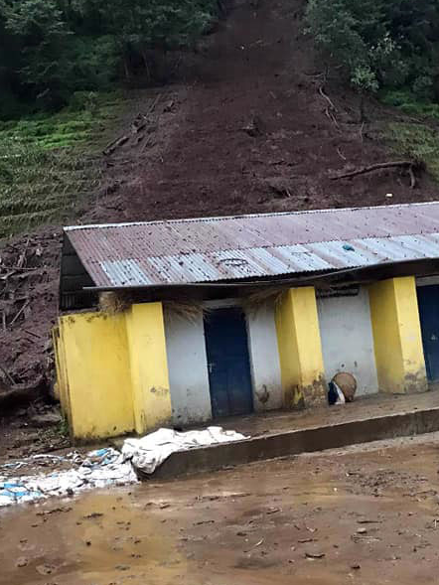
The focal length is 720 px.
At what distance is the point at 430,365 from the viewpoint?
1424cm

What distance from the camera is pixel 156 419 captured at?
11.4 metres

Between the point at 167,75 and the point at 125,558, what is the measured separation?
115 ft

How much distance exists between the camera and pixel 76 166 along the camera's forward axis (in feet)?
93.3

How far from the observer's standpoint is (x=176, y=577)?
536cm

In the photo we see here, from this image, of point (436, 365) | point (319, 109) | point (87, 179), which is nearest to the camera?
point (436, 365)

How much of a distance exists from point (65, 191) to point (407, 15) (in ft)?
79.2

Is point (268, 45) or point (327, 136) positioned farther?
point (268, 45)

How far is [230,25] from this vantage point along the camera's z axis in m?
46.9

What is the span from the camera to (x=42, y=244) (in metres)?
22.9

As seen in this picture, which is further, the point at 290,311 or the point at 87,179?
the point at 87,179

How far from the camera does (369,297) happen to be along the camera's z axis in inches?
546

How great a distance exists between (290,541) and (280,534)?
0.74ft

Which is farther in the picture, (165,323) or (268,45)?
(268,45)

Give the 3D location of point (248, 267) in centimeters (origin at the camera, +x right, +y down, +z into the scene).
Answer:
(50, -43, 1235)

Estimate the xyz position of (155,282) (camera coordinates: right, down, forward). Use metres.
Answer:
(-0.98, -0.16, 11.26)

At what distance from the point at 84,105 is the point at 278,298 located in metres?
25.1

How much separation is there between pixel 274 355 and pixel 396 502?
22.0 ft

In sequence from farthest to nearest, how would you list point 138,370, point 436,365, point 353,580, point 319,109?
point 319,109, point 436,365, point 138,370, point 353,580

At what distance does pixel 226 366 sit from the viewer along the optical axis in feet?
43.8

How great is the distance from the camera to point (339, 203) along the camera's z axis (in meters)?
25.7

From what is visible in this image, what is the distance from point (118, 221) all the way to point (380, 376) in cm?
1287

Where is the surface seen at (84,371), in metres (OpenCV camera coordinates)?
(-2.13, 1.25, 11.85)
